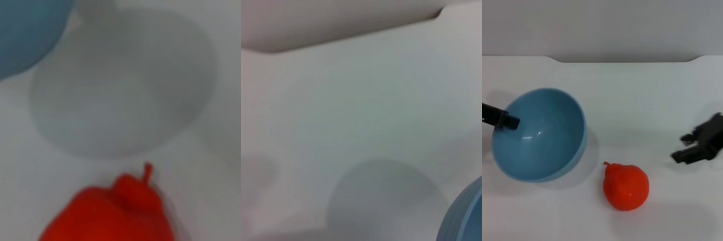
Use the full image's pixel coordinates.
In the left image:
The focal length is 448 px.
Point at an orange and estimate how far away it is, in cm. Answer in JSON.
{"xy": [108, 240], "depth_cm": 24.2}
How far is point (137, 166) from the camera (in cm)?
31.9
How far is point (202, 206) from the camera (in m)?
0.292
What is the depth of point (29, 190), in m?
0.331
